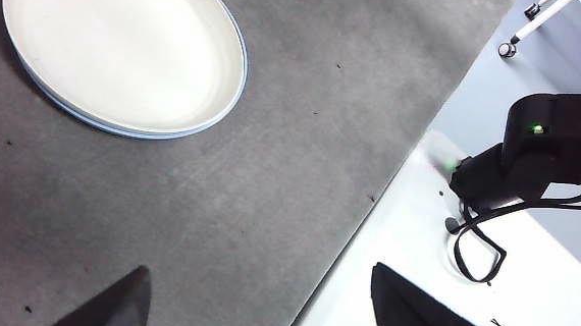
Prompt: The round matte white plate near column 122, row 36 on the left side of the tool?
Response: Yes

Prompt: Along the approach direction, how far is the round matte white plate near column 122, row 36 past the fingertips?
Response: Approx. 13.0 in

